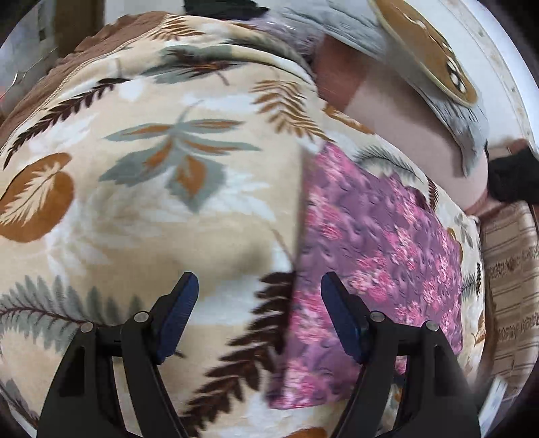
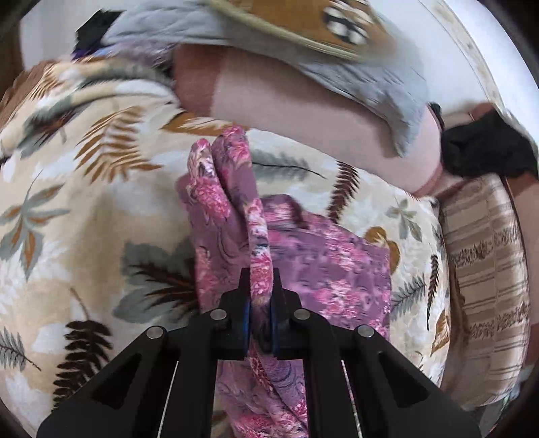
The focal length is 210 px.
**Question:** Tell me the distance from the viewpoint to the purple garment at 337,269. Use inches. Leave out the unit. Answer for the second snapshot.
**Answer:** 10.8

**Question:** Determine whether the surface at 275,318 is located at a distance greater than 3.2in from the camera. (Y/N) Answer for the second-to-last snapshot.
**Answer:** Y

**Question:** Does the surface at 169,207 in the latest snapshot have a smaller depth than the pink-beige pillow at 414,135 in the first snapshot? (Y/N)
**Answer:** Y

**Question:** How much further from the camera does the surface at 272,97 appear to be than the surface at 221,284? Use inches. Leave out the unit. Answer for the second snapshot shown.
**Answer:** 7.0

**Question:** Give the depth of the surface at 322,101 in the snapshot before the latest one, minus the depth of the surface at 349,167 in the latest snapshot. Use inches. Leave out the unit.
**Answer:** -3.4

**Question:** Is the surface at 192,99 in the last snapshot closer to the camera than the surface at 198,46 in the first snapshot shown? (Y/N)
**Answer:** N

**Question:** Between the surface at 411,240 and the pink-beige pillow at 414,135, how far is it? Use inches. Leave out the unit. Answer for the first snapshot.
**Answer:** 12.4

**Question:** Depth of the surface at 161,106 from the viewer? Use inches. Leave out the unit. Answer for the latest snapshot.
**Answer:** 11.8

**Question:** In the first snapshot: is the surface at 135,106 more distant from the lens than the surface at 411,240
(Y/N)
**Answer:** N

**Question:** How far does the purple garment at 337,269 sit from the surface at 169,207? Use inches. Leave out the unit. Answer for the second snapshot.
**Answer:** 9.5

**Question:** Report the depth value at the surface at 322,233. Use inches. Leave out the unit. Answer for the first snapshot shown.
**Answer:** 7.7

